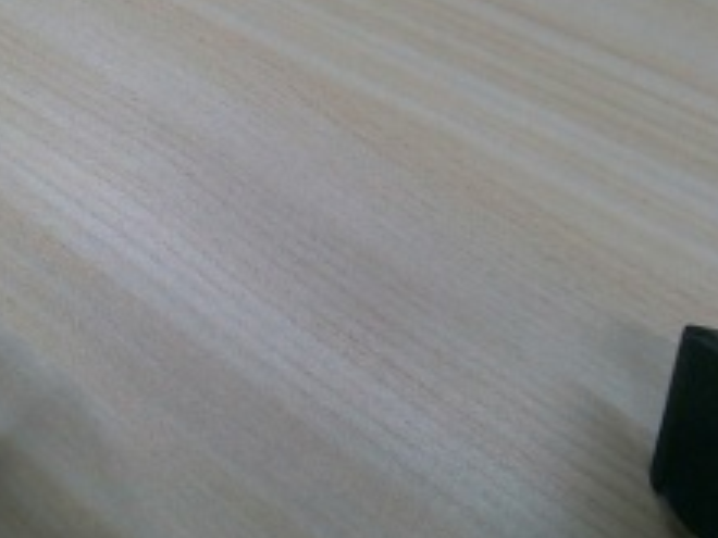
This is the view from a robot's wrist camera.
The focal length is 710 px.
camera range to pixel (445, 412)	11 cm
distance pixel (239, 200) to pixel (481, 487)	6 cm
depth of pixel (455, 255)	12 cm
